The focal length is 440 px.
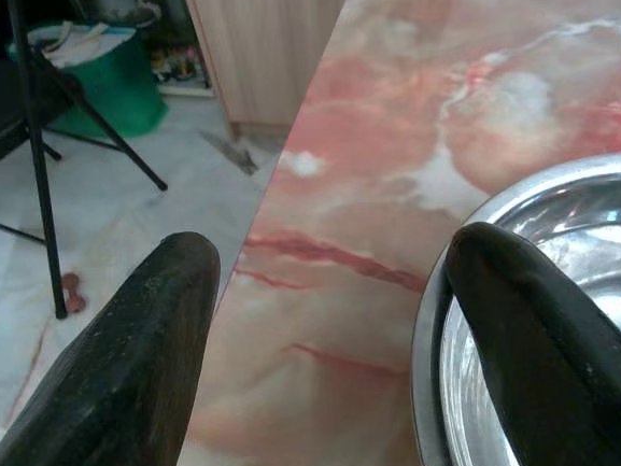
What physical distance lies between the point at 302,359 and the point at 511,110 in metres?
0.160

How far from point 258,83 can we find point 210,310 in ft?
3.567

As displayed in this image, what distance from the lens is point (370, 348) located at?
0.483ft

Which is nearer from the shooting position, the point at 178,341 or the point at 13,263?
the point at 178,341

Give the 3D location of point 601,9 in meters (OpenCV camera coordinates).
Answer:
(0.176, -0.136, 0.266)

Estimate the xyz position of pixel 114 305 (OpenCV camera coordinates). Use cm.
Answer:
(-3.1, 1.1, 6.9)

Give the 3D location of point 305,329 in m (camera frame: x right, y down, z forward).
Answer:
(-0.002, 0.034, 0.153)

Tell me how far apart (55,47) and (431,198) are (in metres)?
1.335

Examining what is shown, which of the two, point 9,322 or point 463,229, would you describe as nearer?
point 463,229

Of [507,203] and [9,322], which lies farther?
[9,322]

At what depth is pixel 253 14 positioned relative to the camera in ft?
3.126

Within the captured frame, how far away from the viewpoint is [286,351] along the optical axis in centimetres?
14.9

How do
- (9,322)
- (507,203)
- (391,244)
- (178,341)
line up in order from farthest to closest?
(9,322), (391,244), (507,203), (178,341)

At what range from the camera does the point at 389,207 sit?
18.3cm

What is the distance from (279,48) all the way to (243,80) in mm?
142

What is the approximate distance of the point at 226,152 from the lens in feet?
4.296

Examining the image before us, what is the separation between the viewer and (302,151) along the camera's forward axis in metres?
0.210

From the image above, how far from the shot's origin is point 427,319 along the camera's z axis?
4.12 inches

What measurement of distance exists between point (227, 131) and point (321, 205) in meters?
1.234

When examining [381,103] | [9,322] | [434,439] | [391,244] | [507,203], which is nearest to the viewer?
[434,439]

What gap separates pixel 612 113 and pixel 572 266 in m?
0.112

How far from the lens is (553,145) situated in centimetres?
19.7

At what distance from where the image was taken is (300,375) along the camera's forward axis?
144mm
